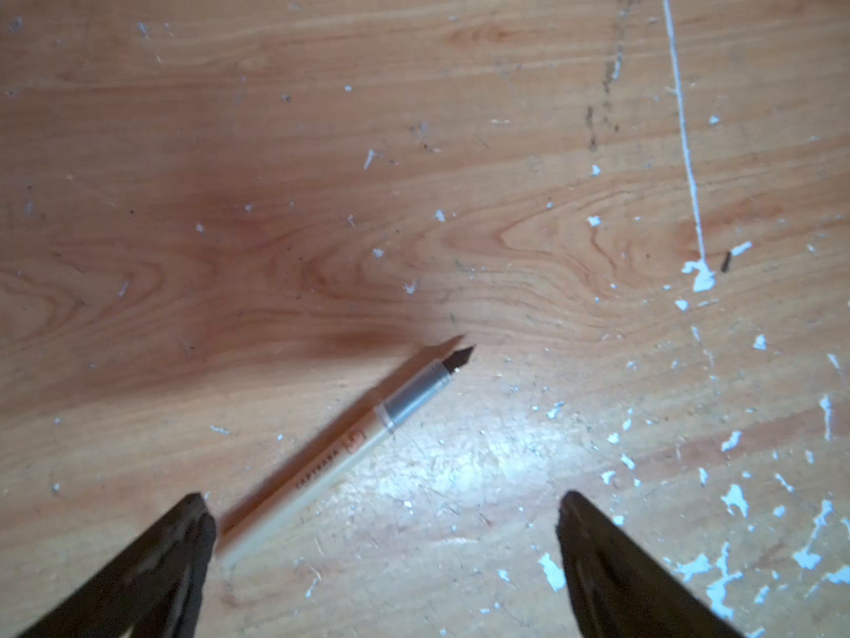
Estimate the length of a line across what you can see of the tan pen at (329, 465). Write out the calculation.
Actual span ≈ 12.5 cm
Endpoints: (216, 558), (473, 348)
Apparent span = √((473 − 216)² + (558 − 348)²) = 332 px
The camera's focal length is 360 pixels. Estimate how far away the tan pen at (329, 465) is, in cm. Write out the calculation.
Distance from the camera = focal length × actual span ÷ apparent span = 360 × 12.5 ÷ 332 = 13.6 cm
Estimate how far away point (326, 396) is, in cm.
13.8
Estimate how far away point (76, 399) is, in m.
0.126
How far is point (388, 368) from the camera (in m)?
0.140
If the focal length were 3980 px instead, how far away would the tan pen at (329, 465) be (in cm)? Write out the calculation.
Distance from the camera = focal length × actual span ÷ apparent span = 3980 × 12.5 ÷ 332 = 149.8 cm
